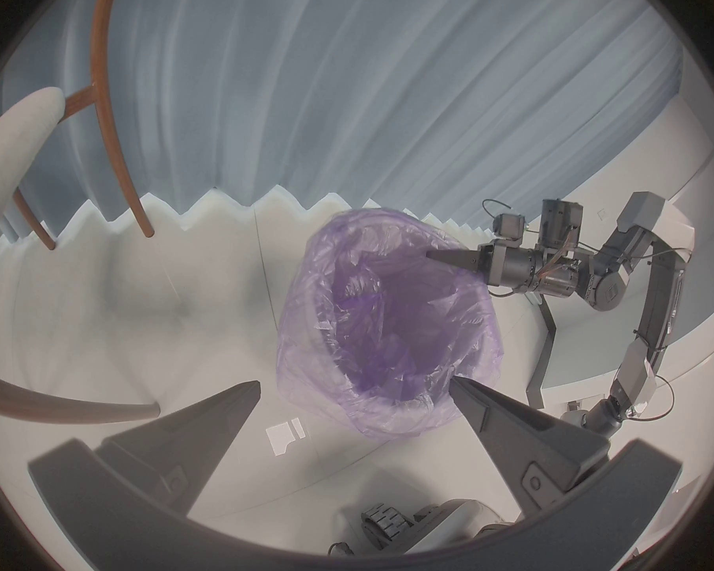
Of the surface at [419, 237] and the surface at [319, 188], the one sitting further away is the surface at [319, 188].
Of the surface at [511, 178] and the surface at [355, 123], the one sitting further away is the surface at [511, 178].
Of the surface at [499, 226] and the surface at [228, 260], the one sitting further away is the surface at [228, 260].
